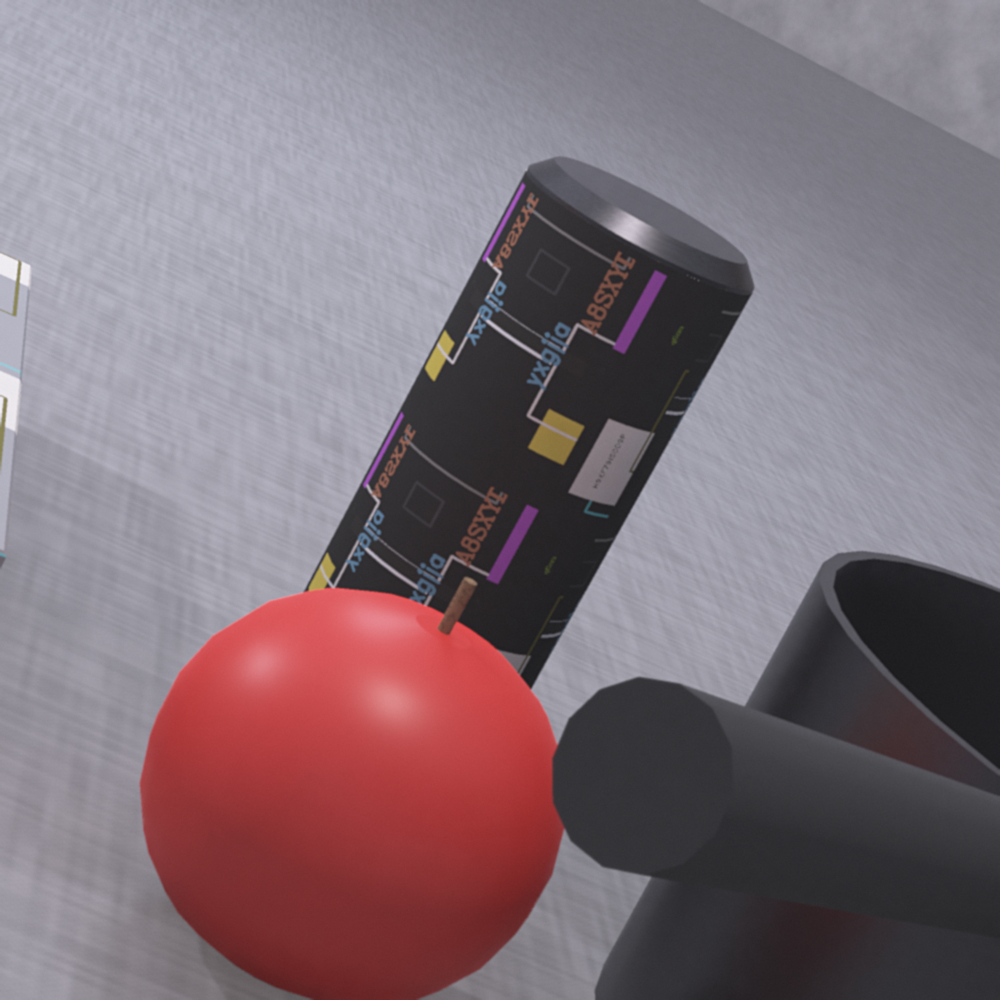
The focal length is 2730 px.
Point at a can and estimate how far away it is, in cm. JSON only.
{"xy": [542, 408], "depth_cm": 54.6}
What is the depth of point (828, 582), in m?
0.52
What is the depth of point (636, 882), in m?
0.60
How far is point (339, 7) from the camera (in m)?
1.70
